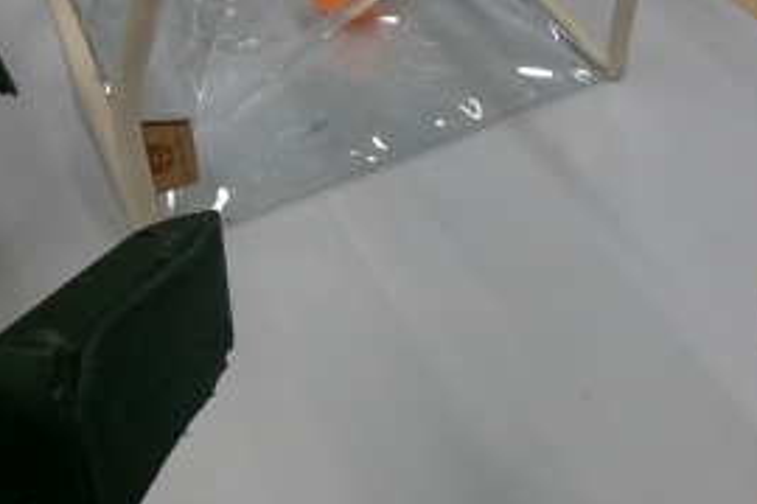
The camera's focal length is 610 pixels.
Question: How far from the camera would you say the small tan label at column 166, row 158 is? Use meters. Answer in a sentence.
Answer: The distance from the camera to the small tan label at column 166, row 158 is 0.232 m.

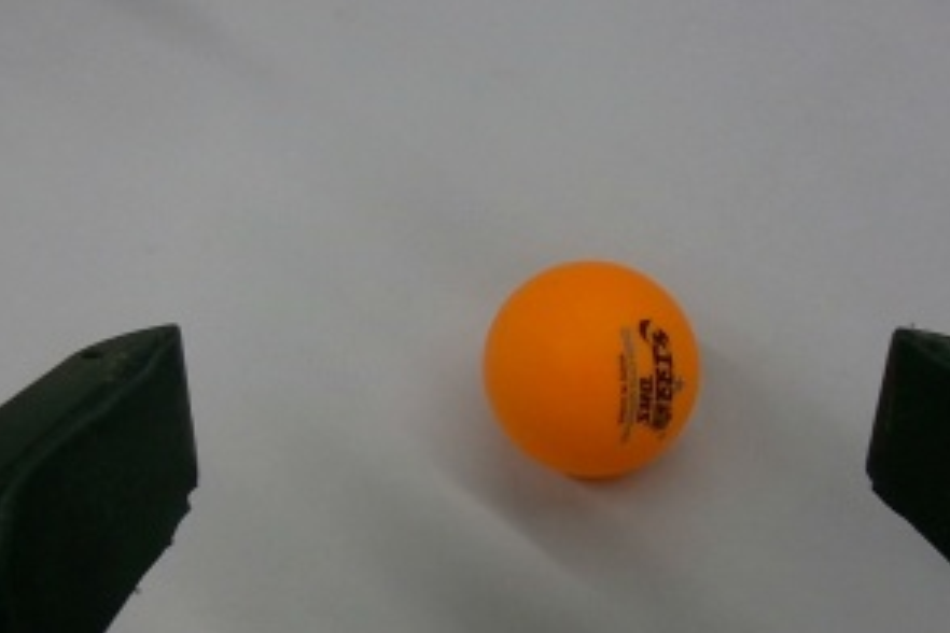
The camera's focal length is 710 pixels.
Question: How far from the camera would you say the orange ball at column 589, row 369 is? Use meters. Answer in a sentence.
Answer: The distance from the camera to the orange ball at column 589, row 369 is 0.114 m.

